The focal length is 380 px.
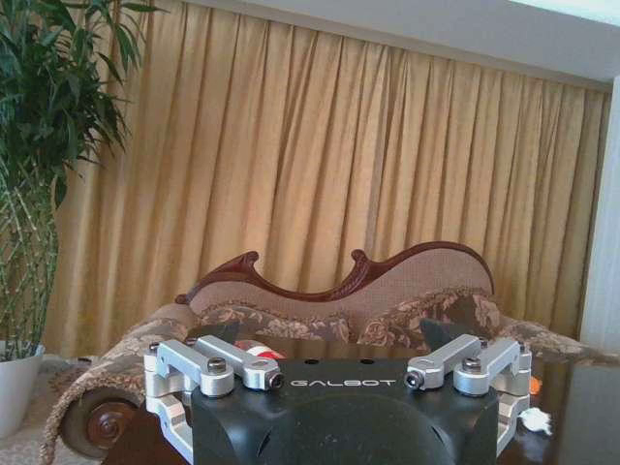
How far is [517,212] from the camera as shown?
2.772m

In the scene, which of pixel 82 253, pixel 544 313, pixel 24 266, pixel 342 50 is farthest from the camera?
pixel 544 313

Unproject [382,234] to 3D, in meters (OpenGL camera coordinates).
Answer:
(0.485, 0.020, -2.623)

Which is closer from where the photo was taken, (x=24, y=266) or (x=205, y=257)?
(x=24, y=266)

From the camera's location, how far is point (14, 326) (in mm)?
1757

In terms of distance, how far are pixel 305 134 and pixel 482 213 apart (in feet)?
4.508

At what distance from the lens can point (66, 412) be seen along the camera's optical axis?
952 mm

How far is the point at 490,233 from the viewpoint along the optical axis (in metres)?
2.738

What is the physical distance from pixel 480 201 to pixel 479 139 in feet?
1.453

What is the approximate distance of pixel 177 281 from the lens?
95.37 inches

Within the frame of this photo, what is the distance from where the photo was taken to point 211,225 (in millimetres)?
2442

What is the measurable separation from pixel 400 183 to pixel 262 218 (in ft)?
3.197

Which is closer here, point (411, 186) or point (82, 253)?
point (82, 253)

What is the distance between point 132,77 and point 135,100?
13.6cm

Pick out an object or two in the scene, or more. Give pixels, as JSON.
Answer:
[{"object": "bottle", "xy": [254, 350]}]

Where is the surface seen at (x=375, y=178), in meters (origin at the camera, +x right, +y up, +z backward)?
(0.428, 0.396, -2.561)

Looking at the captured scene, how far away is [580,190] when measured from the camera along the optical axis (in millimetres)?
2834

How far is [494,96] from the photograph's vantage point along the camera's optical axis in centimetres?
272.2
